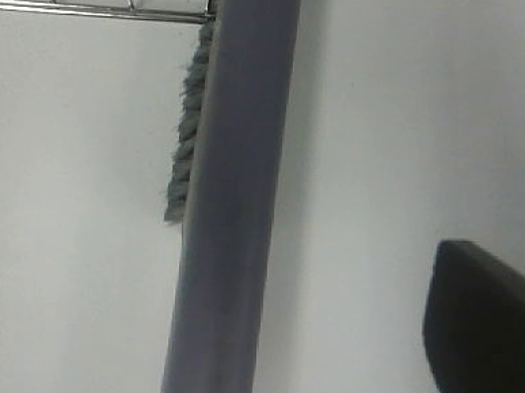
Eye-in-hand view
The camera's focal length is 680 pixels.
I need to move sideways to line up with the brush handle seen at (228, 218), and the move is 9 millimeters right.
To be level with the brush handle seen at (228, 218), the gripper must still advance 112 millimeters.
